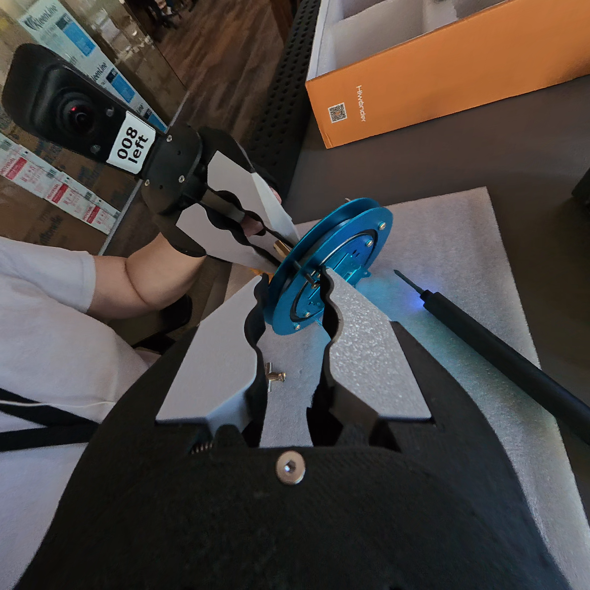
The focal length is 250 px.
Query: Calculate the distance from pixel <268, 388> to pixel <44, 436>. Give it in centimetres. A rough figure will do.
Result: ~20 cm
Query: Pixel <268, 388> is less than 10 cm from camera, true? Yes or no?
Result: No
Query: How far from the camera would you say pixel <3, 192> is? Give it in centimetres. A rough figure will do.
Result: Maybe 158 cm.
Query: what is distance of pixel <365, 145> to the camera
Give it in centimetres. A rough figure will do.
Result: Maybe 32 cm.
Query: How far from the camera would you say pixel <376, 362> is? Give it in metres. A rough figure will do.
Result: 0.08 m.
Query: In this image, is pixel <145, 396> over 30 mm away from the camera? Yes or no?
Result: Yes
